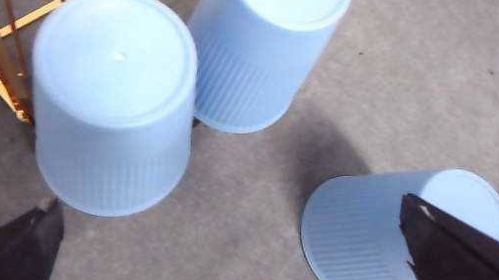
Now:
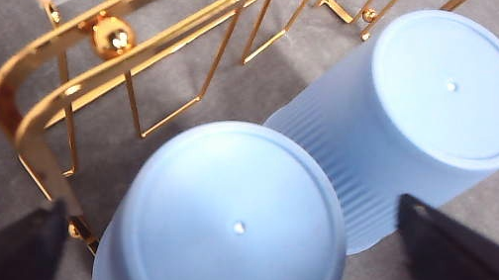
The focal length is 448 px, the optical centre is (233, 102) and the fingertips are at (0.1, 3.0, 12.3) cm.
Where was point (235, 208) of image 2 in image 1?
[118, 44]
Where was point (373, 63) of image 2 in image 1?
out of view
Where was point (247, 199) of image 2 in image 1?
[127, 39]
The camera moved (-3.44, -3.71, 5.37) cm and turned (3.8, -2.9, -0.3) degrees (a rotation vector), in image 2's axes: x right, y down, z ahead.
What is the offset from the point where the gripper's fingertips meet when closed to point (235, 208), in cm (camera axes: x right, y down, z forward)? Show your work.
In image 1: (118, 44)
Lens distortion: small
Without the rotation = (118, 44) rotated by (-3.8, 2.9, 0.3) degrees = (143, 74)
Parallax in y = 74 - 208 = -134 px
Pixels from centre = 74 - 102 = -28 px
Depth = (focal length * move down - pixels from centre * move ahead) / parallax = (448 * (-3.71) - (-28) * 5.37) / (-134) = (-1662.08 - (-150.36)) / (-134) = -1511.72 / (-134) = 11.3 cm
Right of the camera = (x - centre x) * depth / focal length = (235 - 233) * 11.3 / 448 = 0.1 cm
Down from the camera = (y - centre y) * depth / focal length = (208 - 102) * 11.3 / 448 = 2.7 cm
From the fingertips = (right, down, depth) - fingertips = (0.1, 2.7, 11.3) - (0.1, 3.0, 12.3) = (0.0, -0.3, -1.0) cm
Between the fingers? yes
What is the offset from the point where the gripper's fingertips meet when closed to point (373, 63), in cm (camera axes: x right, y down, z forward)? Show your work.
In image 1: out of view, so can't triangulate
Depth by eye: about 14.0 cm
Right of the camera = (x - centre x) * depth / focal length = (373 - 233) * 14.0 / 448 = 4.4 cm
Down from the camera = (y - centre y) * depth / focal length = (63 - 102) * 14.0 / 448 = -1.2 cm
From the fingertips = (right, down, depth) - fingertips = (4.4, -1.2, 14.0) - (0.1, 3.0, 12.3) = (4.3, -4.2, 1.7) cm
Between the fingers? no
